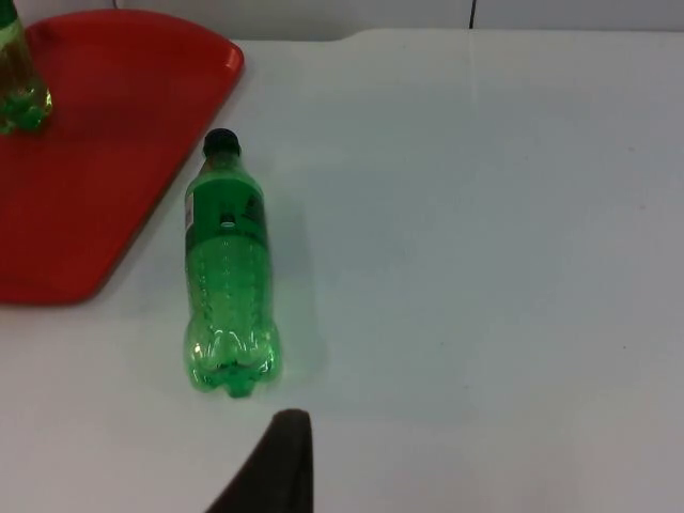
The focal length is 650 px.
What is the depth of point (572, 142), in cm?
59.5
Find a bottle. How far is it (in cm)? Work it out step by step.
Pixel: (231, 336)
Endpoints: (186, 263), (269, 263)
Apparent size = 269 - 186 = 83 px
True size ≈ 5.7 cm
Depth = focal length · true size / apparent size = 650 · 5.7 / 83 = 44.6 cm
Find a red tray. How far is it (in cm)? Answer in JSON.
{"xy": [139, 80], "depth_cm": 66.8}
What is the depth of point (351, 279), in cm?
49.9
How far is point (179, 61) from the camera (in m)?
0.687
